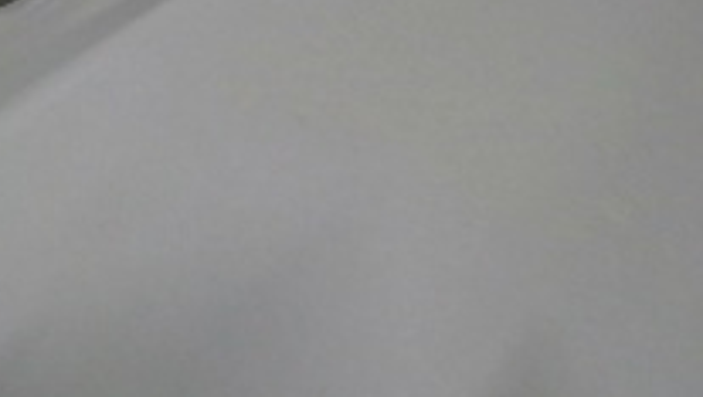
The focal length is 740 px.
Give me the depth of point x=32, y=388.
0.126 m.
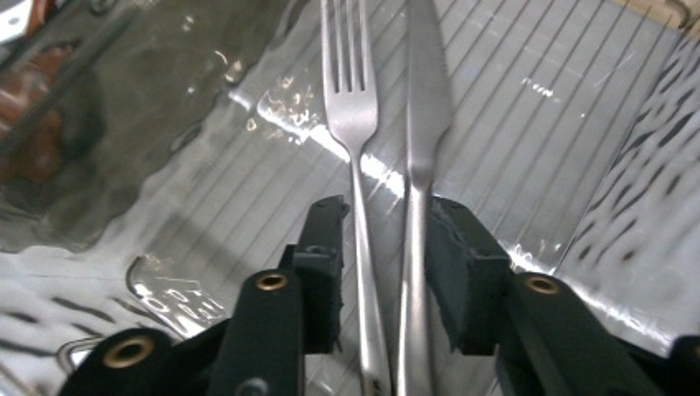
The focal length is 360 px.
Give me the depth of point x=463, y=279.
0.075 m.
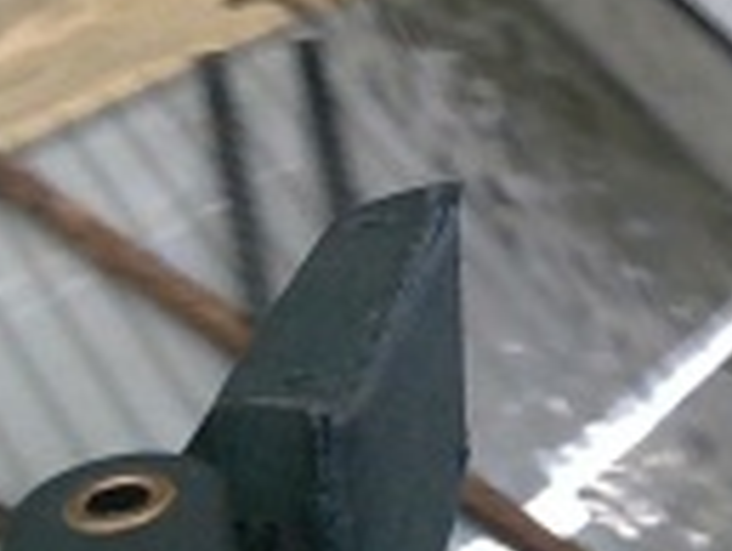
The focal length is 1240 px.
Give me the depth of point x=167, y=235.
0.265 m.
